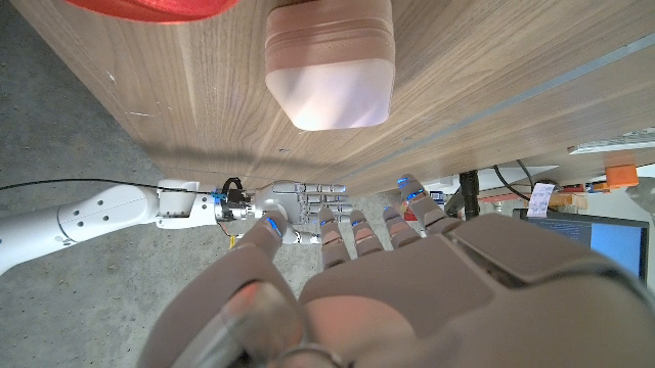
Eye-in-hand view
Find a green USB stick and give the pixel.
not found
